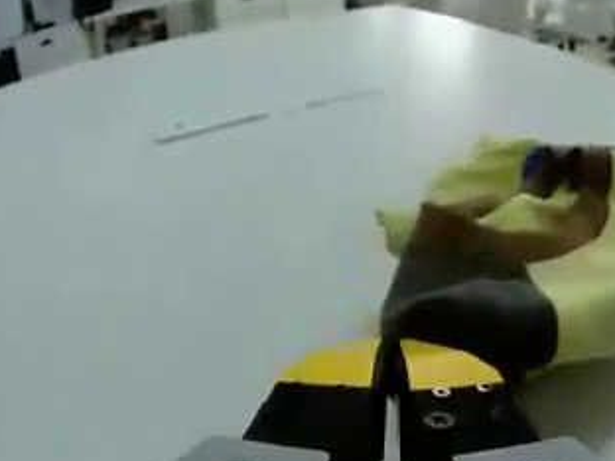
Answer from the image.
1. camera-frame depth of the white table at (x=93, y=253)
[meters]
~0.294 meters
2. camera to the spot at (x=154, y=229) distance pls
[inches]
~12.2 inches
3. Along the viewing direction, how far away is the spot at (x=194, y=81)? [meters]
~0.600 meters
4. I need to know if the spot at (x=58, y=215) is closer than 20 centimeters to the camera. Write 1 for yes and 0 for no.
0
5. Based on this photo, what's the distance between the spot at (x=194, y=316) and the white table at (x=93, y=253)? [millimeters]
~115 millimeters
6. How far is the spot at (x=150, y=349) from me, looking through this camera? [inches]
~8.7 inches
